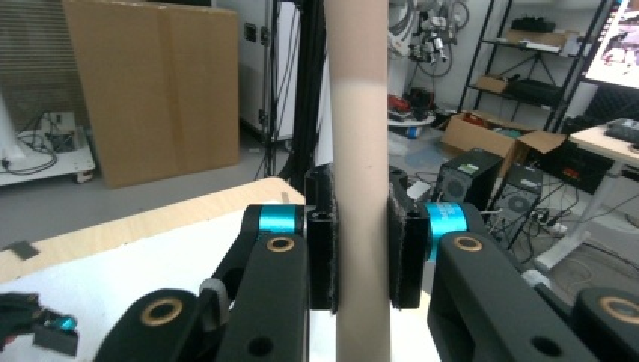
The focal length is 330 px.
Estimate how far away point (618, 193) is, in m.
1.492
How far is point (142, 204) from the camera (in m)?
1.760
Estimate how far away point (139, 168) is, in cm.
187.5
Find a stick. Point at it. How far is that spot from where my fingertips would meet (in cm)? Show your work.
Where the fingertips would meet: at (345, 199), depth ≈ 11.2 cm
Stick: at (360, 151), depth ≈ 8.0 cm
Forward = object depth − fingertip depth = 8.0 − 11.2 = -3.2 cm
Right of the fingertips ≈ 0.1 cm
Down from the fingertips ≈ -1.4 cm
Straight-line distance = √(forward² + right² + down²) = √((-3.2)² + 0.1² + (-1.4)²) = 3.5 cm
